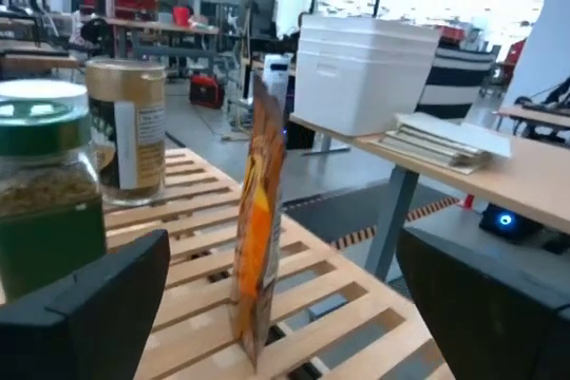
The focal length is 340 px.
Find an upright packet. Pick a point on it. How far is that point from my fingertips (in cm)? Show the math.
Where the fingertips would meet: at (285, 248), depth ~ 10.9 cm
Upright packet: at (259, 212), depth ~ 13.2 cm
Ahead = object depth - fingertip depth = 13.2 - 10.9 = 2.3 cm
Right of the fingertips ~ -0.8 cm
Down from the fingertips ~ -1.0 cm
Straight-line distance = sqrt(ahead**2 + right**2 + down**2) = sqrt(2.3**2 + (-0.8)**2 + (-1.0)**2) = 2.6 cm
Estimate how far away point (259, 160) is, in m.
0.141
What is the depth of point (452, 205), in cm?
260.8
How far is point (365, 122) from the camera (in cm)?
102.5
